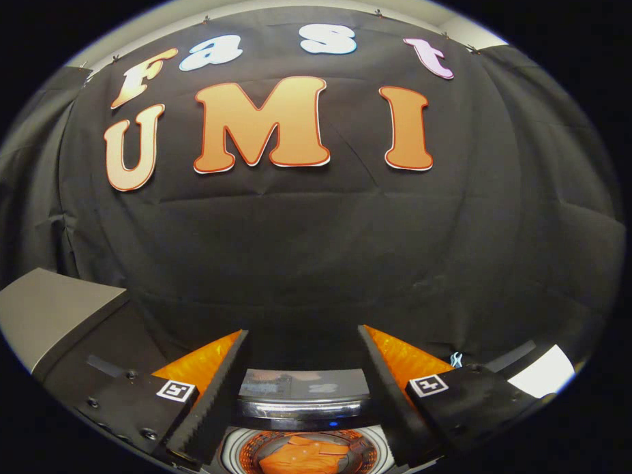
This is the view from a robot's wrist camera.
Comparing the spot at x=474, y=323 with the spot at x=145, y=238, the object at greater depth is the spot at x=474, y=323.
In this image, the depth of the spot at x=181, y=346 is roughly 71.8 centimetres.
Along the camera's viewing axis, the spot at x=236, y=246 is 60.6 centimetres out.
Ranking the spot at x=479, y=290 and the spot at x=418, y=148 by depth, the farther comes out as the spot at x=479, y=290.
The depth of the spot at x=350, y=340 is 71.1 centimetres.
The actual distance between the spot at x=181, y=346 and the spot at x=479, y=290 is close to 128.7 centimetres.
